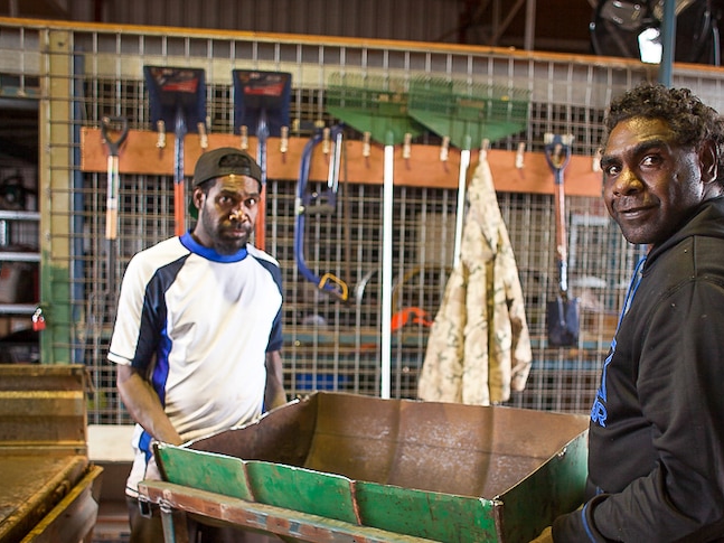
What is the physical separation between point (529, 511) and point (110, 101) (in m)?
2.60

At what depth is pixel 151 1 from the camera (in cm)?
620

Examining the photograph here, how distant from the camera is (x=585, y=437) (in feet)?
4.35

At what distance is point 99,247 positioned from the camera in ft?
8.97

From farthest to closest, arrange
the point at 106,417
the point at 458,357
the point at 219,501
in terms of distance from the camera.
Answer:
the point at 106,417 → the point at 458,357 → the point at 219,501

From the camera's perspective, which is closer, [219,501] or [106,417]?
[219,501]

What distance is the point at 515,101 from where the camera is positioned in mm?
2673

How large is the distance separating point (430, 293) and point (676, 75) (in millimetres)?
1696

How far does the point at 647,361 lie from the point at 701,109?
0.50 metres

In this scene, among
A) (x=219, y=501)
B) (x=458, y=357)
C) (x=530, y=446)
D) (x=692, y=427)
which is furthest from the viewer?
(x=458, y=357)

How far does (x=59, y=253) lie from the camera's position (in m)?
2.72

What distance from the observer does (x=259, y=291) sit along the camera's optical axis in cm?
192

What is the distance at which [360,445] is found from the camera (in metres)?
1.78

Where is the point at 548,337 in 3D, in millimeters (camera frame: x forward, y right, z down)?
(2608, 915, 323)

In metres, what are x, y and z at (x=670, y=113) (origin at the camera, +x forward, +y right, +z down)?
(0.98, 0.58, -0.29)

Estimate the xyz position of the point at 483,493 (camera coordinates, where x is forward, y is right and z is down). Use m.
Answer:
(1.56, 0.35, 0.64)

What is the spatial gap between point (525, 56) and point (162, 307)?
212 centimetres

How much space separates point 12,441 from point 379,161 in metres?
1.85

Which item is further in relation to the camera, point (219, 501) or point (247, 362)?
point (247, 362)

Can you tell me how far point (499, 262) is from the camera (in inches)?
97.5

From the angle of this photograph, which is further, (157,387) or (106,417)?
(106,417)

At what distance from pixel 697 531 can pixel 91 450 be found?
8.46 ft

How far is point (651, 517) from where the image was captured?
2.81 ft
